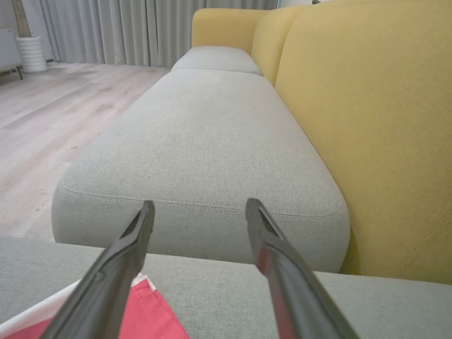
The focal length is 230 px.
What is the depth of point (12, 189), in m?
0.92
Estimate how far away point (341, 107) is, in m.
0.54
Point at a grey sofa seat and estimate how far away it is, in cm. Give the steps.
Position in the image: (205, 147)
Endpoints: (84, 150), (331, 177)
Apparent size = √((331 − 84)² + (177 − 150)²) = 248 px
Real size ≈ 50.7 cm
Distance from the camera = focal length × real size / apparent size = 230 × 50.7 / 248 = 47.0 cm
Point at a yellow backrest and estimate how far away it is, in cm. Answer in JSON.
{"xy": [387, 79], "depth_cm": 40.0}
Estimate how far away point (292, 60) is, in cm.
95.9
